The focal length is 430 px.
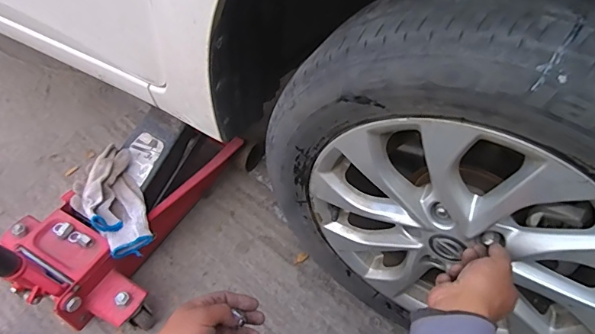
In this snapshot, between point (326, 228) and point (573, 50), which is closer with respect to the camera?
point (573, 50)

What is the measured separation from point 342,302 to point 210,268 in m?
0.286

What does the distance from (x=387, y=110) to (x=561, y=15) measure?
18.4cm

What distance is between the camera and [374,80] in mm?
463

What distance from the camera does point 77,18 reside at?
706 millimetres

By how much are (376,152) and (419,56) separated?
0.156 m

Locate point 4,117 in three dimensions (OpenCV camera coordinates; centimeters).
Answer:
(-79.6, -13.4, 117.4)

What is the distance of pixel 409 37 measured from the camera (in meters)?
0.433

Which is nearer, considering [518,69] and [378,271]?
[518,69]

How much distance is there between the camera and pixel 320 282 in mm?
917

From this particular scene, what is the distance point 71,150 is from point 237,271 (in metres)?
0.561

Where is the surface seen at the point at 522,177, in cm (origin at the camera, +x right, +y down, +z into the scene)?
(24.1, 1.1, 46.1)

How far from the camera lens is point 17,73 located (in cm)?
128.9

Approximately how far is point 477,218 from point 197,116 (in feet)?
1.430

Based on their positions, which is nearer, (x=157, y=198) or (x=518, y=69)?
(x=518, y=69)

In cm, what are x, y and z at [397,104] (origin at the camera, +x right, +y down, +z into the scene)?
(10.9, -6.8, 47.3)

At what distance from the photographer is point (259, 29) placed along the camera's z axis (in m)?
0.660

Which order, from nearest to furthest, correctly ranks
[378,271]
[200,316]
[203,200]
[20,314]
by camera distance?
[200,316]
[378,271]
[20,314]
[203,200]

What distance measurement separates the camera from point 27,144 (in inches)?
44.23

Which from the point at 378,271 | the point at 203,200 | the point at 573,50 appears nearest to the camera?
the point at 573,50

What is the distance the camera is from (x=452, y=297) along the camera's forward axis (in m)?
0.469

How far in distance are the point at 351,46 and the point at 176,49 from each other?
0.245 meters

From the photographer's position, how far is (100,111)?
119.7 centimetres
